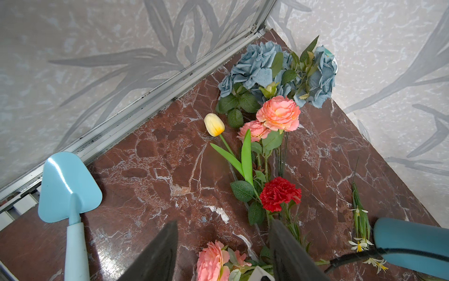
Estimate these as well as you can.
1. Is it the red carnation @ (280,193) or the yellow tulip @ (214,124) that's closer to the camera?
The red carnation.
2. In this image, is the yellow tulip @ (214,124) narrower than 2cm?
No.
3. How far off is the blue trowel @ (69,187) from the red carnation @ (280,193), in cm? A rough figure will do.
Approx. 33cm.
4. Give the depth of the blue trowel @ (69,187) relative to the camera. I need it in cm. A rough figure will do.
Approx. 23cm.
